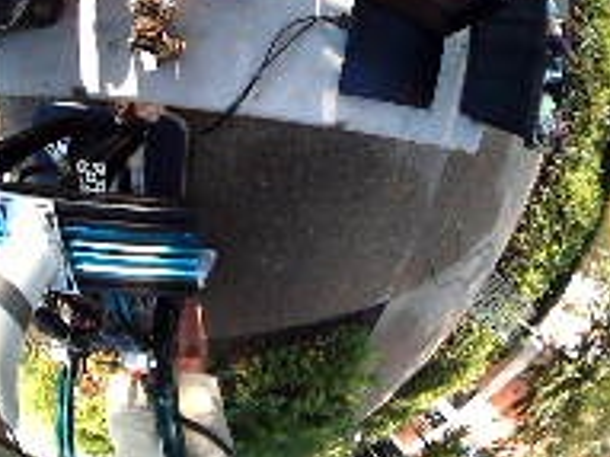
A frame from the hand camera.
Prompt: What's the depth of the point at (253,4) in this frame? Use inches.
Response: 12.9 inches

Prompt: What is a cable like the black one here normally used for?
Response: Carrying power or data

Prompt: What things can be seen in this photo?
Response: Gripper parts, pale surface, black cable, dark boxy objects, pavement, green plants

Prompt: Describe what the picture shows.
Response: A tilted, wide-angle outdoor view shows gripper equipment on the left, a pale surface with a black cable and dark boxy objects at the top, and grey pavement edged by green plants.

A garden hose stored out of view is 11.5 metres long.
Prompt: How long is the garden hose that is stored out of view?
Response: The garden hose is 11.5 metres long.

